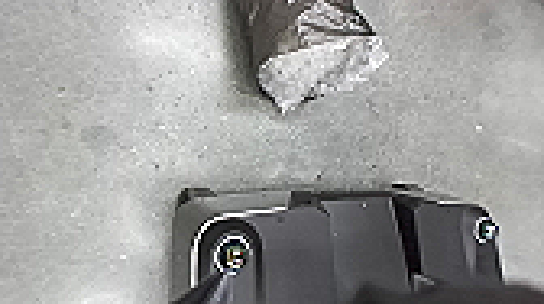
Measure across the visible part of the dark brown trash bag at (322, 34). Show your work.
Real span ≈ 23.5 cm
Endpoints: (254, 59), (364, 20)
Span in the image = √((364 − 254)² + (59 − 20)²) = 117 px
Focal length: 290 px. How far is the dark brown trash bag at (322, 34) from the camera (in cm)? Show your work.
Depth = focal length × real span / span in the image = 290 × 23.5 / 117 = 58.2 cm
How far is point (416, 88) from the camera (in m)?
0.987
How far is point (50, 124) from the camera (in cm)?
60.4
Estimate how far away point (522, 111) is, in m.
1.194
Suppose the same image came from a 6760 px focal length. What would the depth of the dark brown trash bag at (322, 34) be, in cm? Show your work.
Depth = focal length × real span / span in the image = 6760 × 23.5 / 117 = 1357.8 cm
